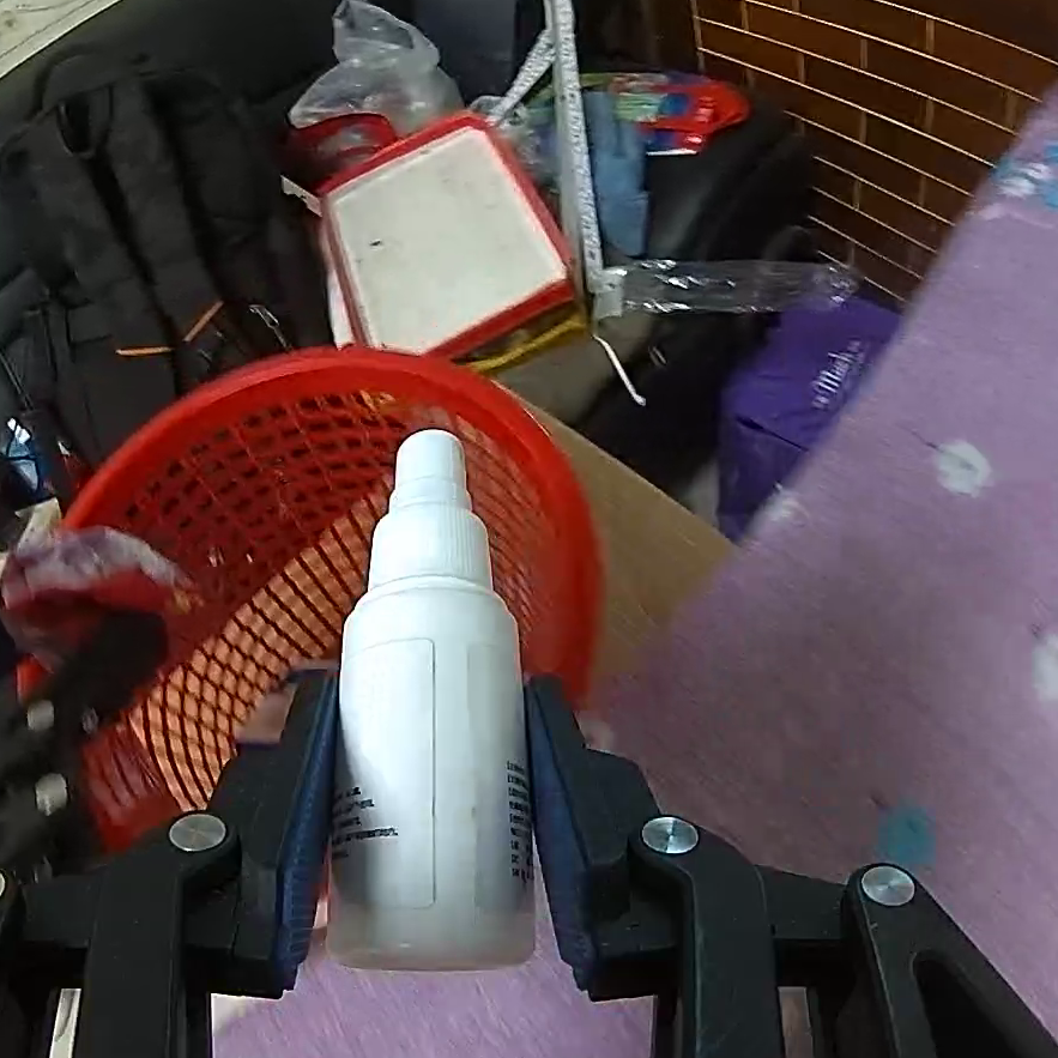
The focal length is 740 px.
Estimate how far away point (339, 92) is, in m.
0.85
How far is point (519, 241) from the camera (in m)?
0.67
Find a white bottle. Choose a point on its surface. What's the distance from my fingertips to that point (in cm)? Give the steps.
Where the fingertips would meet: pixel (430, 705), depth ≈ 12.9 cm
White bottle: pixel (433, 695), depth ≈ 10.3 cm
Ahead = object depth - fingertip depth = 10.3 - 12.9 = -2.6 cm
Right of the fingertips ≈ 0.0 cm
Down from the fingertips ≈ -0.9 cm
Distance = √(ahead² + right² + down²) = √((-2.6)² + 0.0² + (-0.9)²) = 2.8 cm
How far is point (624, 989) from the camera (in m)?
0.07
